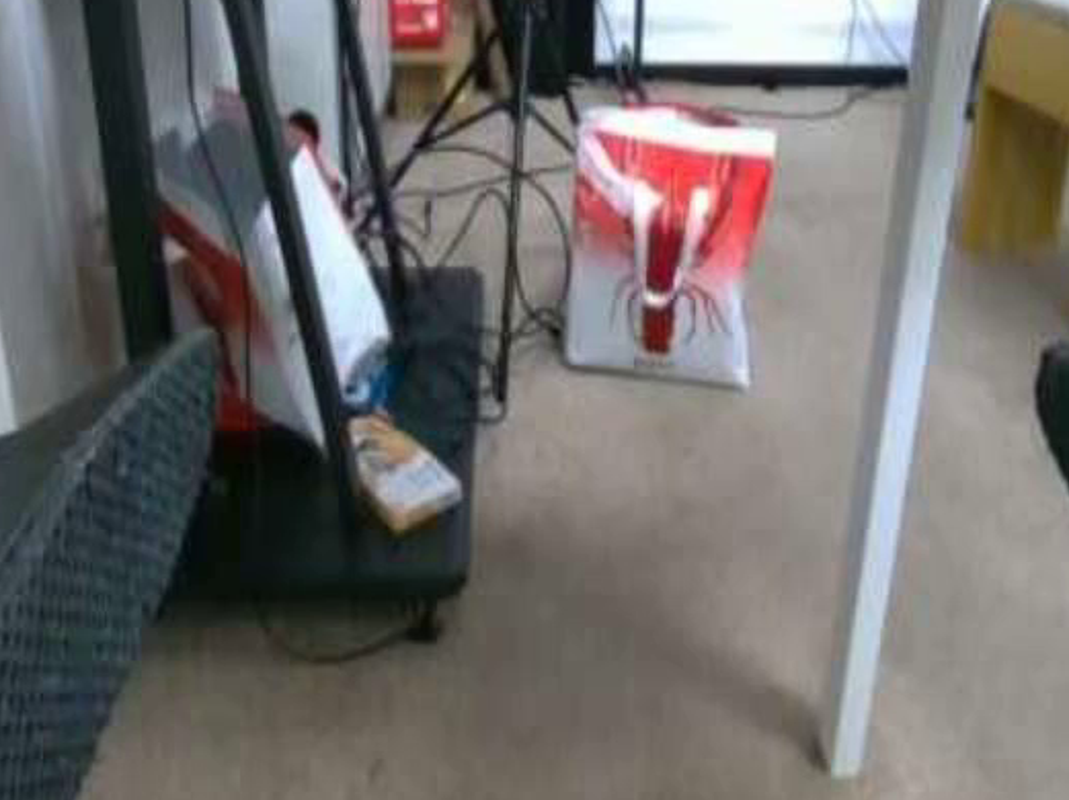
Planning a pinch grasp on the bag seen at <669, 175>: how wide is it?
Approximately 0.3 metres
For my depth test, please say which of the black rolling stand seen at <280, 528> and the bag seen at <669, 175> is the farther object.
The bag
